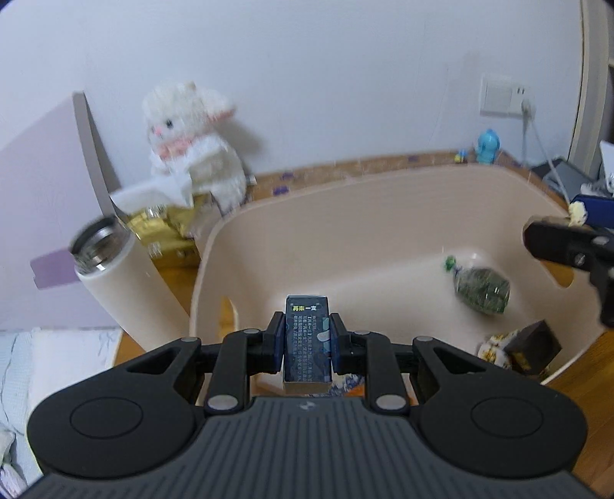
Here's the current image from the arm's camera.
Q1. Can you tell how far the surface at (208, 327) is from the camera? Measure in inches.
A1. 6.6 in

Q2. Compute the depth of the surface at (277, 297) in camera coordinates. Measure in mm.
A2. 298 mm

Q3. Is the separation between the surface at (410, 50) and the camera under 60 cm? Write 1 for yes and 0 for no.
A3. 1

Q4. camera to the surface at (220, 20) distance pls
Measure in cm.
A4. 34.3 cm

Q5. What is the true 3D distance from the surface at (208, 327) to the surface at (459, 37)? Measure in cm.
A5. 61.3 cm

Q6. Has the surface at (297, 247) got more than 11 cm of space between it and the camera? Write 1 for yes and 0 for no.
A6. 1

